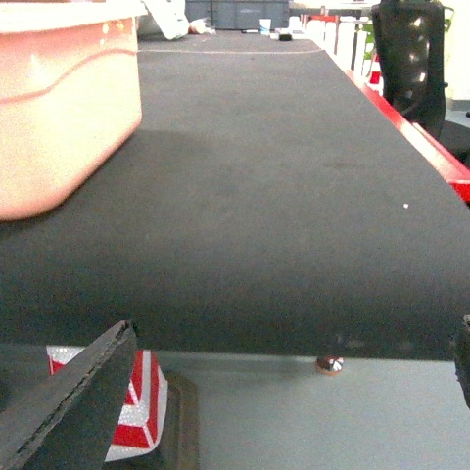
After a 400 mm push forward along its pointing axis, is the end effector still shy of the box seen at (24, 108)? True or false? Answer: False.
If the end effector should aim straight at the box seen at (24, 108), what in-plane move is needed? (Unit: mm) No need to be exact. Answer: 172 mm to the left, 16 mm up.
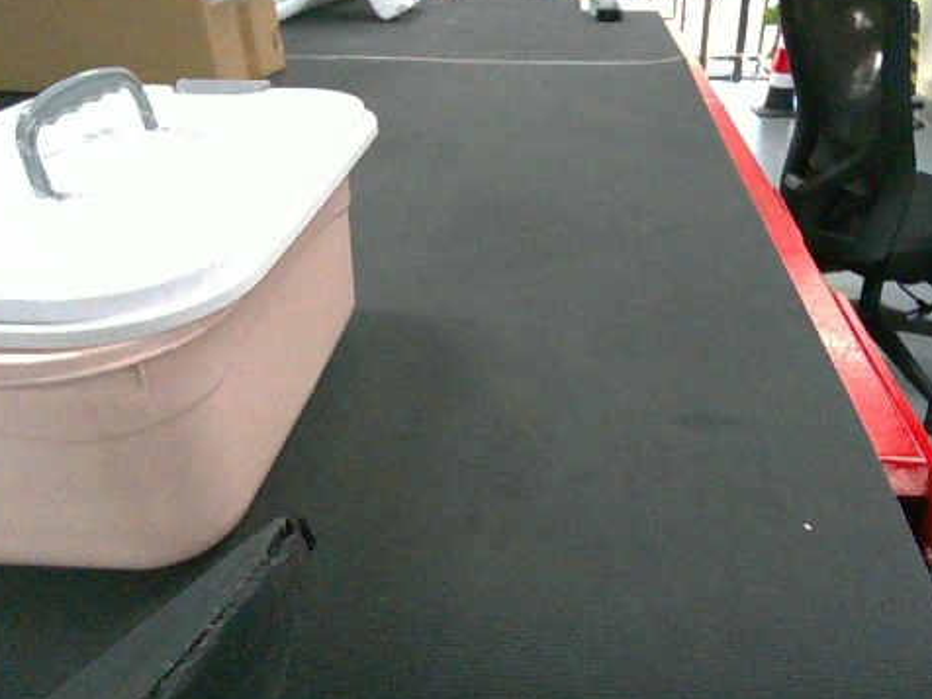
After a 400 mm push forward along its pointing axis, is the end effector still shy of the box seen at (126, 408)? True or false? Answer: False.
